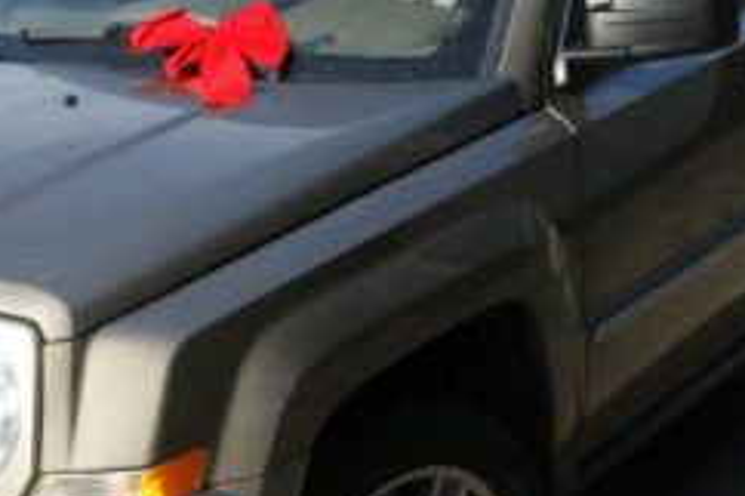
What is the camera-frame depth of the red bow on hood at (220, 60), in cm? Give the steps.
Edges: (130, 49), (290, 30)
Physical size across the view ≈ 31.5 cm
Size in the image = √((290 - 130)² + (49 - 30)²) = 161 px
Focal length ≈ 1830 px
Depth = focal length × physical size / size in the image = 1830 × 31.5 / 161 = 358.0 cm
